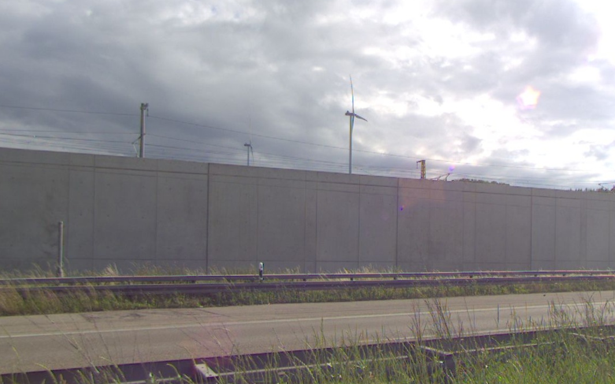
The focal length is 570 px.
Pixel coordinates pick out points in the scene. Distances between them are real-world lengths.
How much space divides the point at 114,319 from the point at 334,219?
1589 cm

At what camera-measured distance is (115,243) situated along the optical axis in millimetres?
23238

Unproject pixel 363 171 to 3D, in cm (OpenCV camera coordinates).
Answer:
(286, -100, 2873)

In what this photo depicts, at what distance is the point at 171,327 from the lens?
11.3 m

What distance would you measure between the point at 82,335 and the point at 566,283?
22.5 metres

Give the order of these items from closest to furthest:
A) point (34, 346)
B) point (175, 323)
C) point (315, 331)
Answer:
point (34, 346)
point (315, 331)
point (175, 323)

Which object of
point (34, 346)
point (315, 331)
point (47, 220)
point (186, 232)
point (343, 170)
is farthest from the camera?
point (343, 170)

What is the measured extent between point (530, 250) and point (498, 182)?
4749mm

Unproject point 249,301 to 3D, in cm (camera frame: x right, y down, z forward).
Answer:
(-187, 341, 1846)

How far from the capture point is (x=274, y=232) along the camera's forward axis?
26337 millimetres

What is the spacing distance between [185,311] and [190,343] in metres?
5.66

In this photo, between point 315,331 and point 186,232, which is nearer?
point 315,331

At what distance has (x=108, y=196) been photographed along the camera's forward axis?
23.3 meters

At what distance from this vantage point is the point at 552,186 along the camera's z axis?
35.1m

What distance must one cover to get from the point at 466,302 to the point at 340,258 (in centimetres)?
1123

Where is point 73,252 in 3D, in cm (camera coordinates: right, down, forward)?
(-900, 227, 2255)

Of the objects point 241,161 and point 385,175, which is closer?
point 241,161

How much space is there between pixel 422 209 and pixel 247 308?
1681cm

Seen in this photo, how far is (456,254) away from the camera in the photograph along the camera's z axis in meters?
31.2

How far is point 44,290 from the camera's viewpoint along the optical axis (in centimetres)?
1649

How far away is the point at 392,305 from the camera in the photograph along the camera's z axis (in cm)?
1619

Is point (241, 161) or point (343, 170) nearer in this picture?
point (241, 161)

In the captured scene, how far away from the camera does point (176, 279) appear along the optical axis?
1825cm
